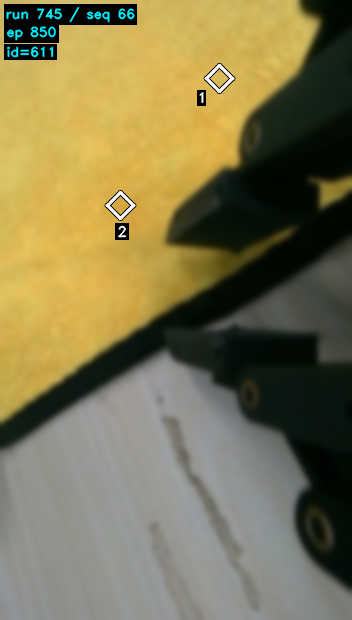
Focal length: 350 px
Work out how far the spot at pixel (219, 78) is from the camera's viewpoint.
12.3 cm.
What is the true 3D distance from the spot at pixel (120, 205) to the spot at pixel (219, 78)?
5.7 cm.
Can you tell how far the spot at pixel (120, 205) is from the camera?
13.8 cm.
